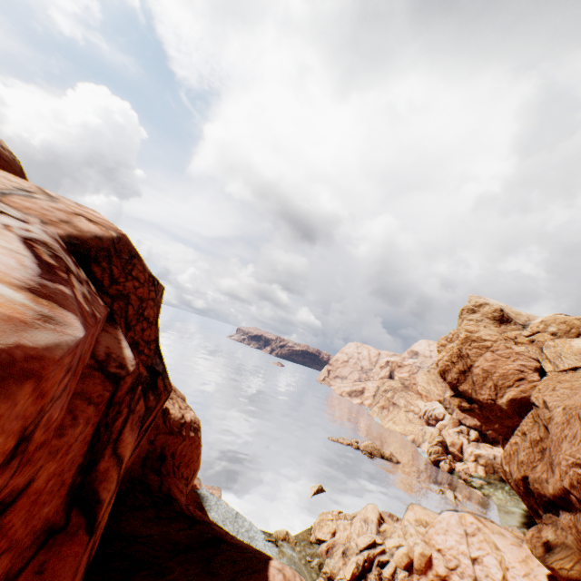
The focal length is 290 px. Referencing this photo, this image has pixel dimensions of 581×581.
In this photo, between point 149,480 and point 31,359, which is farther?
point 149,480

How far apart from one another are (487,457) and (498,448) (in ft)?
22.7

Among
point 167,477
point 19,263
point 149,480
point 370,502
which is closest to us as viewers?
point 19,263

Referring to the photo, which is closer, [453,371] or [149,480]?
[149,480]

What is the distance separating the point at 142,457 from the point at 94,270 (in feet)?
29.8

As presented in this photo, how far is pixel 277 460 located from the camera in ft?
168

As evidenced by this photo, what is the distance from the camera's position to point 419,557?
26750mm

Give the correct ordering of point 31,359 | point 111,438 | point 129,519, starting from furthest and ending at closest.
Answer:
point 129,519, point 111,438, point 31,359

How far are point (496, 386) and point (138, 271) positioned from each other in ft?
190

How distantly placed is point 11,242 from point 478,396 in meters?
62.8

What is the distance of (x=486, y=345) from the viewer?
2098 inches

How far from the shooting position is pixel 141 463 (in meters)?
12.1

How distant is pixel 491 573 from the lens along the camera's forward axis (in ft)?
78.6

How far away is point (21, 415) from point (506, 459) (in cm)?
3484

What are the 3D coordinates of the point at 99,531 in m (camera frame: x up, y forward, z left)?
(-4.77, 5.75, 3.78)

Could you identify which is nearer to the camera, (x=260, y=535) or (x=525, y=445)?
(x=525, y=445)

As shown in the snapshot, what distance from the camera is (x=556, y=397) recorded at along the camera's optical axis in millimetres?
23625

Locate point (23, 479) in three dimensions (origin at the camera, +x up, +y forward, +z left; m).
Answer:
(-2.24, 3.43, 3.16)

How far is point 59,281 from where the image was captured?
13.8ft

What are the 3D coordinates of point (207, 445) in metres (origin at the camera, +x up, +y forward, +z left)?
(-26.07, 48.94, 13.99)

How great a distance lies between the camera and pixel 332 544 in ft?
101

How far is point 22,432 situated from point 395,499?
2467 inches

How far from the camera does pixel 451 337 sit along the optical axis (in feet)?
203
